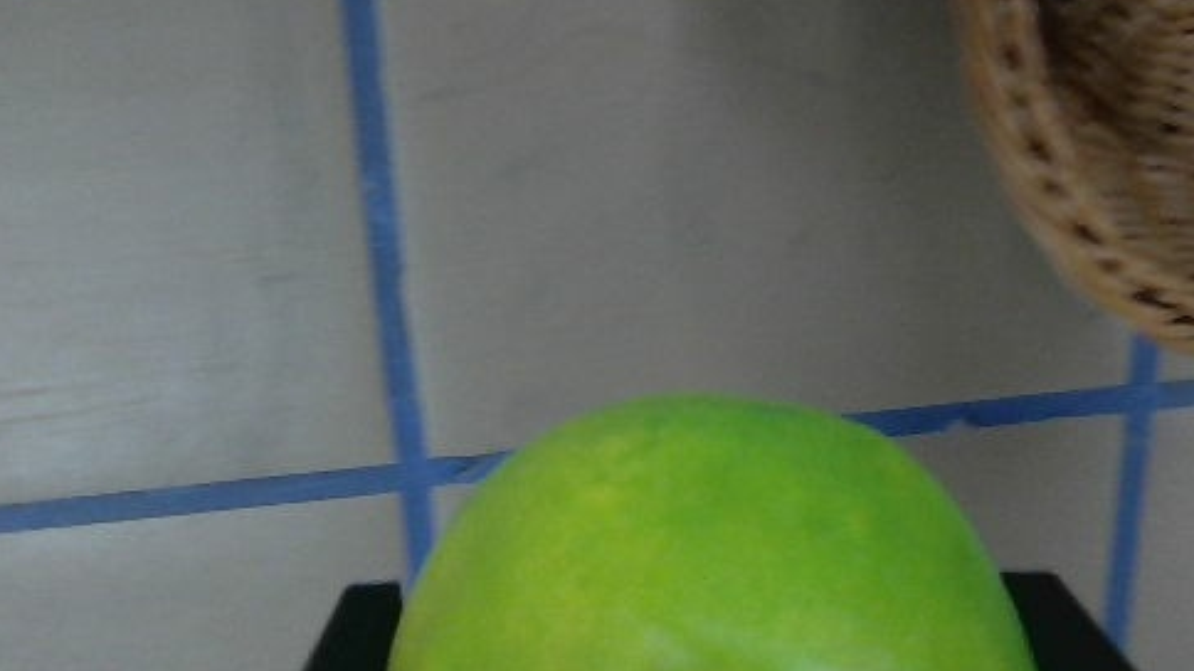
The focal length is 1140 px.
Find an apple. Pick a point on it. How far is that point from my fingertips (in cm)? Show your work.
Where the fingertips would meet: pixel (696, 625), depth ≈ 16.0 cm
Apple: pixel (699, 598), depth ≈ 13.1 cm
Forward = object depth − fingertip depth = 13.1 − 16.0 = -2.9 cm
Right of the fingertips ≈ -0.2 cm
Down from the fingertips ≈ -1.4 cm
Straight-line distance = √(forward² + right² + down²) = √((-2.9)² + (-0.2)² + (-1.4)²) = 3.2 cm
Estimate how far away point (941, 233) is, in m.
0.345
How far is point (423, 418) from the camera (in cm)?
34.7
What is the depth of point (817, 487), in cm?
13.5
